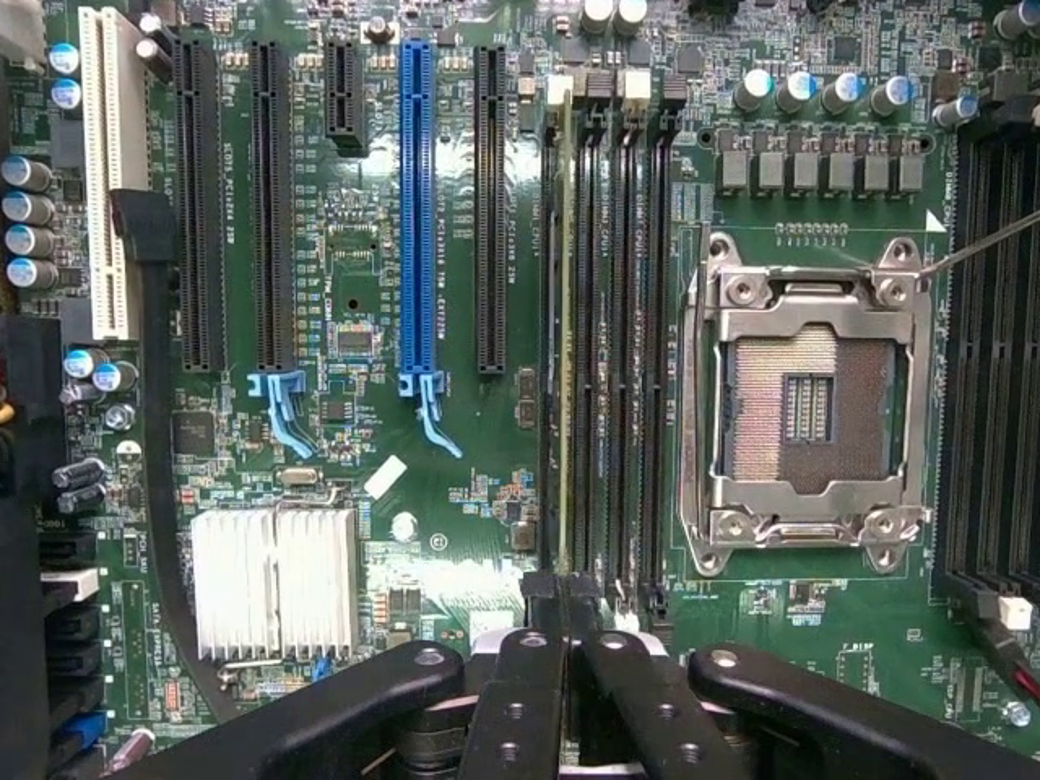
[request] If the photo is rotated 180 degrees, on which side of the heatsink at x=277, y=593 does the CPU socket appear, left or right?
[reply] left
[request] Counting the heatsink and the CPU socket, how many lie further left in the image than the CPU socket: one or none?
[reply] one
